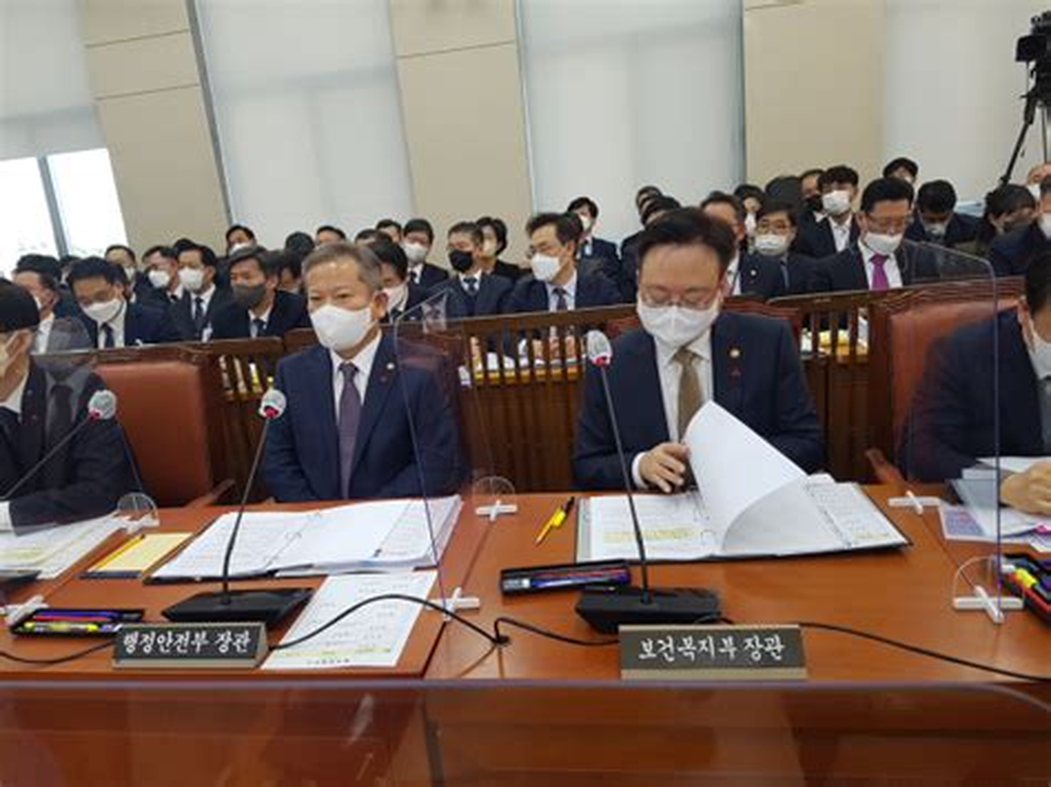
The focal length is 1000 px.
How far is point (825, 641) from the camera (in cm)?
136.2
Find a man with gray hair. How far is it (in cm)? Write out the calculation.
Location: (360, 397)
Edge pixels: (338, 244), (375, 497)
Apparent size = sqrt((375 - 338)**2 + (497 - 244)**2) = 256 px
Actual size ~ 55.5 cm
Distance = focal length * actual size / apparent size = 1000 * 55.5 / 256 = 216.8 cm
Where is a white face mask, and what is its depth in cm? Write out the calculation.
Location: (677, 322)
Edge pixels: (641, 322), (715, 320)
Apparent size = sqrt((715 - 641)**2 + (322 - 320)**2) = 74 px
Actual size ~ 14.4 cm
Distance = focal length * actual size / apparent size = 1000 * 14.4 / 74 = 194.6 cm
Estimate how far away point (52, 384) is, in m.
1.996
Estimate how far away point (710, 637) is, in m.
1.279
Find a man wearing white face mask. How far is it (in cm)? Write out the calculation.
Location: (690, 366)
Edge pixels: (659, 488), (726, 225)
Apparent size = sqrt((726 - 659)**2 + (488 - 225)**2) = 271 px
Actual size ~ 56.2 cm
Distance = focal length * actual size / apparent size = 1000 * 56.2 / 271 = 207.4 cm
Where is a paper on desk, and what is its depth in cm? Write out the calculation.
Location: (358, 628)
Edge pixels: (264, 668), (433, 581)
Apparent size = sqrt((433 - 264)**2 + (668 - 581)**2) = 190 px
Actual size ~ 28.0 cm
Distance = focal length * actual size / apparent size = 1000 * 28.0 / 190 = 147.4 cm
